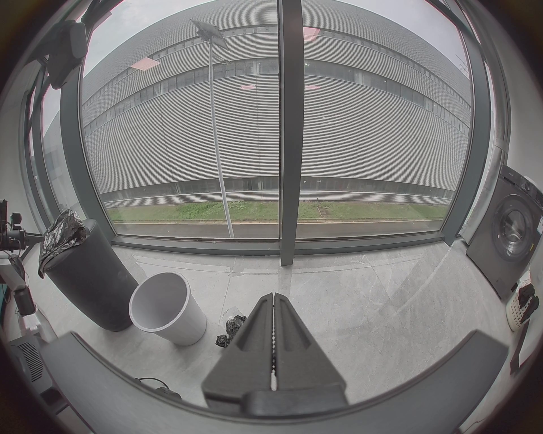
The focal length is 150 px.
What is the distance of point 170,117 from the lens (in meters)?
0.535

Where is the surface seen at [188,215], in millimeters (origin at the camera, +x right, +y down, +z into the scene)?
(-501, -19, 813)

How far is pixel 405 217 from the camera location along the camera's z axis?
82.2cm

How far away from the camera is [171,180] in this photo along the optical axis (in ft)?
2.302

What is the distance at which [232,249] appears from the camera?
803mm

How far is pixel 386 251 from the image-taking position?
781mm

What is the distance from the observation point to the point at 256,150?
2.094ft

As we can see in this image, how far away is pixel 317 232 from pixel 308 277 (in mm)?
297

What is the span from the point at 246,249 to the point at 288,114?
669 millimetres

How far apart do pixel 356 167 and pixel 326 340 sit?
799 millimetres

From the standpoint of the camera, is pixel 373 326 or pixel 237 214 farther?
pixel 237 214

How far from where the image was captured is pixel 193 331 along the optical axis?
15.38 inches

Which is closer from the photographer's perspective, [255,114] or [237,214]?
[255,114]

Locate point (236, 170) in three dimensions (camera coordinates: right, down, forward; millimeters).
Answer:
(-173, -236, 686)

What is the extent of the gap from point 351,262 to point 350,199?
1.154ft

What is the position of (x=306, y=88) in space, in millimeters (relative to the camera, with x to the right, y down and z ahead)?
(150, -556, 488)

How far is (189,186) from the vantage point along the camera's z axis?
2.378ft

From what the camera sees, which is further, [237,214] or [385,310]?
[237,214]

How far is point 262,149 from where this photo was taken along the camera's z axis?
2.082ft

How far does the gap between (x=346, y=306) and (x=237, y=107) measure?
38.97 inches

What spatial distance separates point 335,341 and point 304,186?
70.2 centimetres
